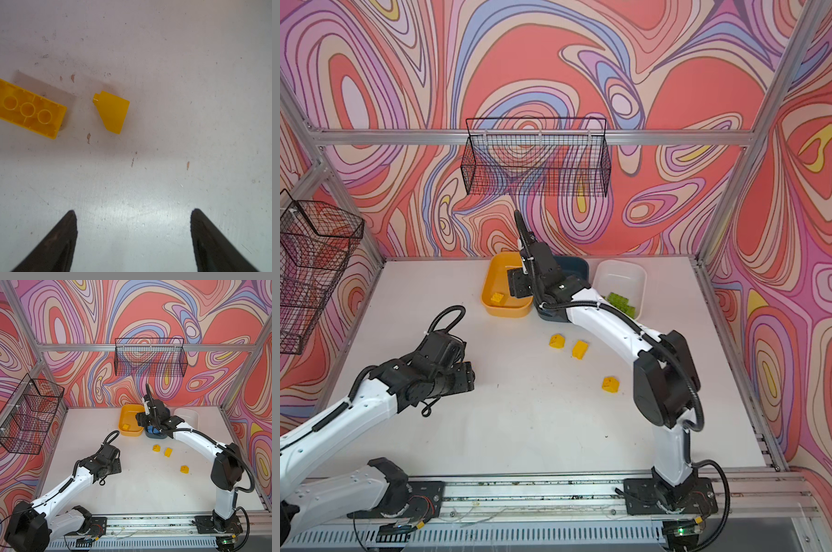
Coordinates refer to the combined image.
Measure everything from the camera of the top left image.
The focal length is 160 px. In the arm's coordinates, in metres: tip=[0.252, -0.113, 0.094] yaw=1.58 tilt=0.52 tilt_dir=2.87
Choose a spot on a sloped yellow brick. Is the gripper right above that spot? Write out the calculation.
Sloped yellow brick: at (112, 111)
Where the gripper would land: (117, 180)
Gap right in the picture ≈ -0.007 m
Gap up in the picture ≈ 0.069 m
Picture right, in the arm's axes = (cos(yaw), sin(yaw)) = (cos(1.58), sin(1.58)) = (-0.009, 1.000)
Picture up, in the arm's axes = (-sin(yaw), cos(yaw)) = (-1.000, -0.009)
Move = gap right × picture right + gap up × picture up = -0.007 × (-0.009, 1.000) + 0.069 × (-1.000, -0.009) = (-0.069, -0.008) m
Goal = tip + move = (0.252, -0.113) + (-0.069, -0.008) = (0.183, -0.121) m
Distance to move = √((-0.069)² + (-0.008)²) = 0.069 m
Lined up (within 0.02 m)? 0.069 ≥ 0.02, so no
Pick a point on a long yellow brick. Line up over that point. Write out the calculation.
Long yellow brick: at (25, 108)
Where the gripper would land: (117, 180)
Gap right in the picture ≈ -0.087 m
Gap up in the picture ≈ 0.072 m
Picture right, in the arm's axes = (cos(yaw), sin(yaw)) = (cos(1.58), sin(1.58)) = (-0.009, 1.000)
Picture up, in the arm's axes = (-sin(yaw), cos(yaw)) = (-1.000, -0.009)
Move = gap right × picture right + gap up × picture up = -0.087 × (-0.009, 1.000) + 0.072 × (-1.000, -0.009) = (-0.071, -0.088) m
Goal = tip + move = (0.252, -0.113) + (-0.071, -0.088) = (0.181, -0.201) m
Distance to move = √((-0.071)² + (-0.088)²) = 0.113 m
Lined up before the move (within 0.02 m)? 0.113 ≥ 0.02, so no
